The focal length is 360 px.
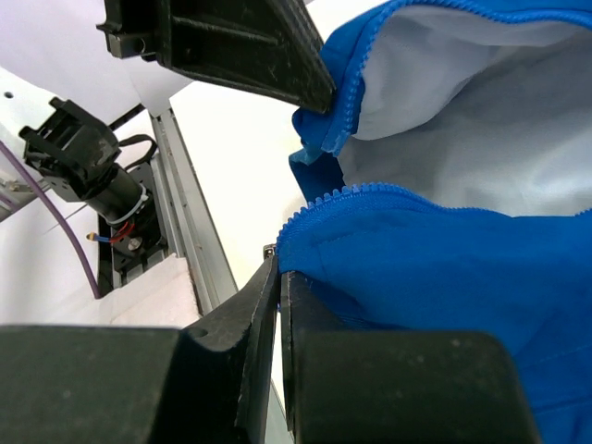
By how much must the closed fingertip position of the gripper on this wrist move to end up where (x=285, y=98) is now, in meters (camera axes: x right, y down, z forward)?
(0.001, -0.078, 0.023)

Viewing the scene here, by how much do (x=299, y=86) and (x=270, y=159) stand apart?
26.9 cm

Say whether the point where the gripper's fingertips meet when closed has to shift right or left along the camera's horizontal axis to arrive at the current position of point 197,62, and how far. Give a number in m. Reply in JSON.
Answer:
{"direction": "left", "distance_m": 0.043}

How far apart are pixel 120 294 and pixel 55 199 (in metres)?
0.344

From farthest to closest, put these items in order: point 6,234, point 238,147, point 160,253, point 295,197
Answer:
point 6,234 → point 238,147 → point 160,253 → point 295,197

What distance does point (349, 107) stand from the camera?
161 millimetres

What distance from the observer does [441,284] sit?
12.5cm

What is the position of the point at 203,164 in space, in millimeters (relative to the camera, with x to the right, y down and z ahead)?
(-126, -85, 488)

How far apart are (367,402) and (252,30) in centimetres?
16.7

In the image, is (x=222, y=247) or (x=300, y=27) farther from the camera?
(x=222, y=247)

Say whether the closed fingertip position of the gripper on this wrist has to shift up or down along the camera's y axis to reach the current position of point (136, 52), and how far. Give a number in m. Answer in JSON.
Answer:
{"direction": "up", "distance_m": 0.098}

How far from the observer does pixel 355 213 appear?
0.424 ft

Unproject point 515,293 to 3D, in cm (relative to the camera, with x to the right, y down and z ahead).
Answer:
(8.1, 2.4, 13.3)

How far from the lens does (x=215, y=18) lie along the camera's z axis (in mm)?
165

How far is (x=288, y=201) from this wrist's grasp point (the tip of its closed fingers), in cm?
22.7

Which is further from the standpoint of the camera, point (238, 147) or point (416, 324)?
point (238, 147)

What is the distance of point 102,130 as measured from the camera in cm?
40.4

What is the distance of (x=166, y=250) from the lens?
0.418 m

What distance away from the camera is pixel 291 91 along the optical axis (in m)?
0.169

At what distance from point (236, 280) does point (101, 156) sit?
0.726ft

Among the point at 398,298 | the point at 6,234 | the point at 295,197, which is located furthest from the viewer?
the point at 6,234

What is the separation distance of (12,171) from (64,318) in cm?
43.3

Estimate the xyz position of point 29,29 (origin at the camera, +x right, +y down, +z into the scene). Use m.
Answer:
(-0.426, -0.316, 0.572)

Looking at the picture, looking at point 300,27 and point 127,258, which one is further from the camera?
point 127,258

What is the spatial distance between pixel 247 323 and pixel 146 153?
0.507 m

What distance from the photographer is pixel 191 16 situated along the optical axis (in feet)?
0.542

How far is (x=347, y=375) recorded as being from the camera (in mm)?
32
